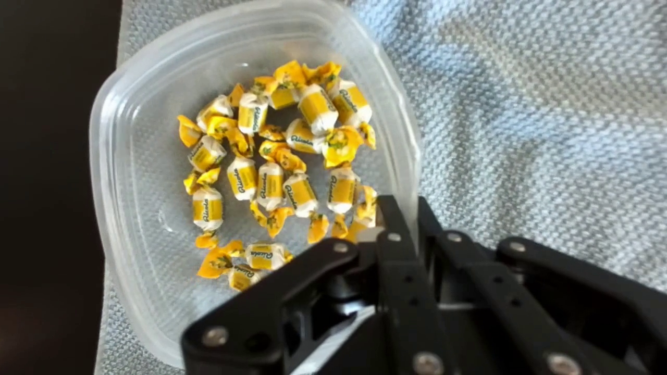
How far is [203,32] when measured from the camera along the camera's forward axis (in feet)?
0.689

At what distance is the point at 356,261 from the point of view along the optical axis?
0.123 metres

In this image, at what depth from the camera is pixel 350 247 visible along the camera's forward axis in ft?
0.402

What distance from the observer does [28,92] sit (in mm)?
280

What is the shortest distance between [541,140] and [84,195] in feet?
0.990

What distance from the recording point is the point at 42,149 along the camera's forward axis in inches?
11.18

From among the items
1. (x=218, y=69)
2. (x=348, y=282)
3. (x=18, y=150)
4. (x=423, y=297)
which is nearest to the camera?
(x=423, y=297)

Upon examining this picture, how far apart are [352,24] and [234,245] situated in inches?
5.72

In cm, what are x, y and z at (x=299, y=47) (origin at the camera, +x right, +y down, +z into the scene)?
(-1.9, -7.7, 21.0)

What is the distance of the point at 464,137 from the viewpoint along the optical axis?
0.681 feet

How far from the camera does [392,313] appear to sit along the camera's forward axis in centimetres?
8.6

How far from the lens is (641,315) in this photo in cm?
9.2

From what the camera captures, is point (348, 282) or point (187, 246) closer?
point (348, 282)

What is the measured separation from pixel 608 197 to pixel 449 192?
77 millimetres

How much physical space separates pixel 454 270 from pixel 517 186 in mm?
110

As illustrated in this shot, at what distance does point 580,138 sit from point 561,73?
34 mm

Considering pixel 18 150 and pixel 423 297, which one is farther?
pixel 18 150

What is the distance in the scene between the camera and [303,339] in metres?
0.107

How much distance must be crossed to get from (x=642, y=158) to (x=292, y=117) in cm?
18.0

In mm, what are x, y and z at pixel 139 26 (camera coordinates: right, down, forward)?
(-129, -107, 252)

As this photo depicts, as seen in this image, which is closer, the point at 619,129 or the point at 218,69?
the point at 619,129

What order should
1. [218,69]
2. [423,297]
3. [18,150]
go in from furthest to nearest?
[18,150]
[218,69]
[423,297]

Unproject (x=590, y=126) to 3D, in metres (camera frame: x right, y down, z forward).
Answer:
(0.127, -0.031, 0.191)
